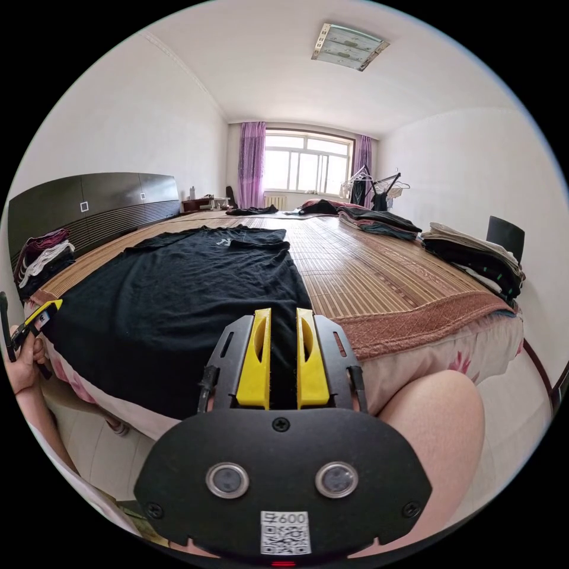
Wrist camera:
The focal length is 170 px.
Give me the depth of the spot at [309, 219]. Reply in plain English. The distance between the lens and the spot at [309, 219] is 2.10 meters.
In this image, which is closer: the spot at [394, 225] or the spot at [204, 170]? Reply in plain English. Checking the spot at [394, 225] against the spot at [204, 170], the one with less depth is the spot at [394, 225].
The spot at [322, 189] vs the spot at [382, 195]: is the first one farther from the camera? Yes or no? Yes
